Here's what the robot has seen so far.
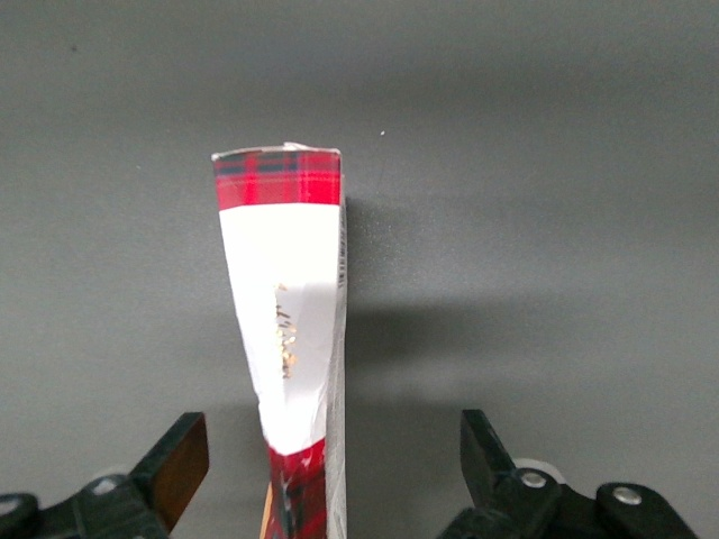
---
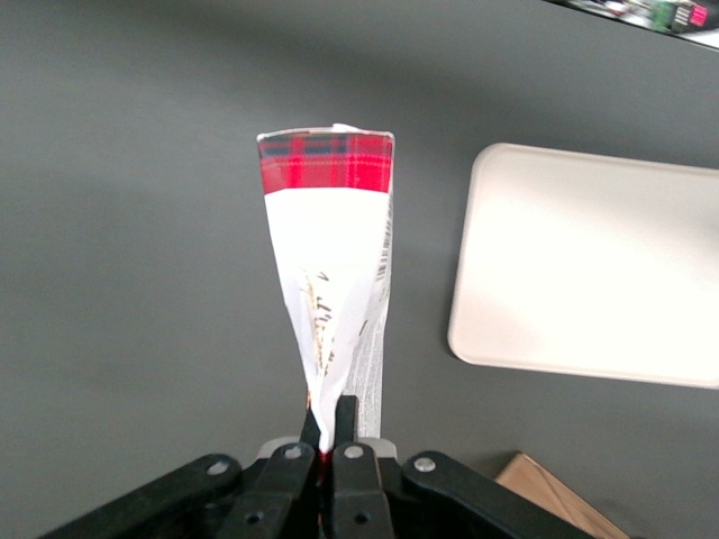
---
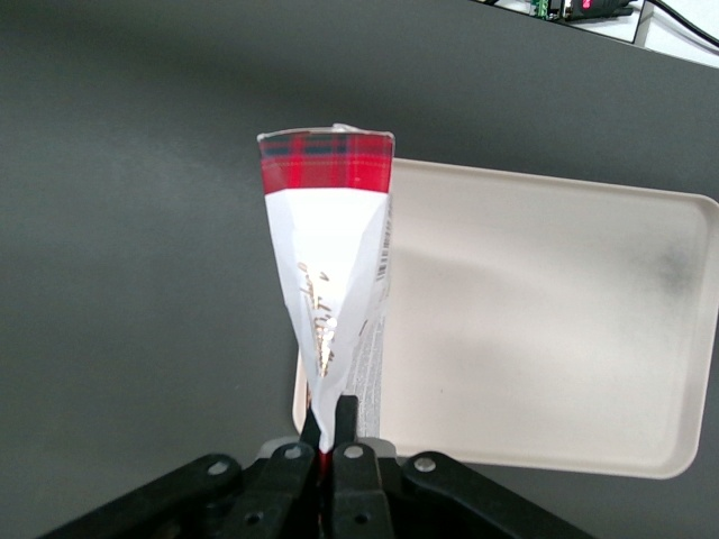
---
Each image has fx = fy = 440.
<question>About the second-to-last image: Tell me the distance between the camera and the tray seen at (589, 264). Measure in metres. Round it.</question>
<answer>0.53</answer>
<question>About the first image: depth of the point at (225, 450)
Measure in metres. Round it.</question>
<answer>0.24</answer>
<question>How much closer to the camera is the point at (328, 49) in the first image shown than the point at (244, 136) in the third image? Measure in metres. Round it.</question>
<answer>0.15</answer>
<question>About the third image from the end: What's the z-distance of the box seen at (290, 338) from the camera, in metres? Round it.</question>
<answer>0.14</answer>
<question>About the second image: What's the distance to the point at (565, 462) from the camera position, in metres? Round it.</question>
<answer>0.58</answer>
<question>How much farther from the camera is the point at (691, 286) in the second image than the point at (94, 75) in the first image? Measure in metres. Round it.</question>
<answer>0.30</answer>
